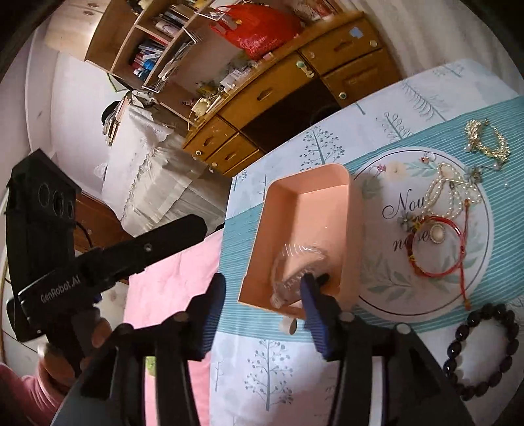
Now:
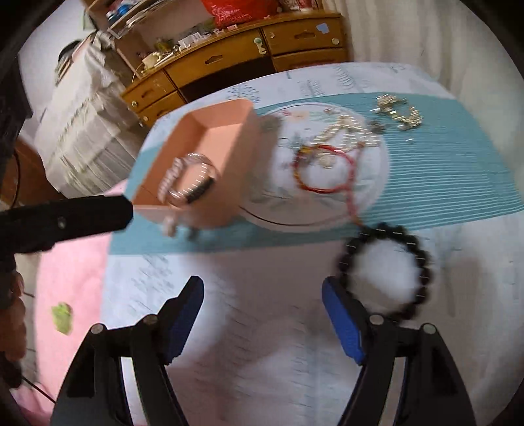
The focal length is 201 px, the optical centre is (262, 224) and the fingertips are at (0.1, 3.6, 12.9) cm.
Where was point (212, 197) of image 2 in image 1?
[332, 292]
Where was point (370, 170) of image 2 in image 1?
[478, 237]
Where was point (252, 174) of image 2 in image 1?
[364, 256]
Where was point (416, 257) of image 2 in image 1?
[508, 333]
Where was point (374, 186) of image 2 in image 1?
[483, 258]
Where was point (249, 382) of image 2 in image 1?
out of view
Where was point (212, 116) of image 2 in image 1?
[301, 182]
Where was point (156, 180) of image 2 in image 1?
[260, 266]
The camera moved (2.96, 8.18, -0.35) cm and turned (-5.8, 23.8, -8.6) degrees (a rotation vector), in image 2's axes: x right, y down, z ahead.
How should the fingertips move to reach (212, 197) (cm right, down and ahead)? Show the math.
Same point in image 1: (332, 292)
Lens distortion: too large to triangulate
Depth by eye ≈ 17.9 cm
Right of the camera ≈ -4.6 cm
Down from the camera ≈ -2.5 cm
Offset = (right, down, depth) − fingertips = (-4.6, -2.5, 17.9) − (0.1, 3.6, 12.9) = (-4.7, -6.1, 5.0) cm
Is that point where the fingertips would close? no
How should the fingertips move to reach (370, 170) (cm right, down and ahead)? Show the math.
Same point in image 1: (478, 237)
Lens distortion: too large to triangulate
Depth by eye ≈ 18.3 cm
Right of the camera ≈ 11.3 cm
Down from the camera ≈ -5.7 cm
Offset = (right, down, depth) − fingertips = (11.3, -5.7, 18.3) − (0.1, 3.6, 12.9) = (11.2, -9.3, 5.4) cm
Is that point where the fingertips would close? no
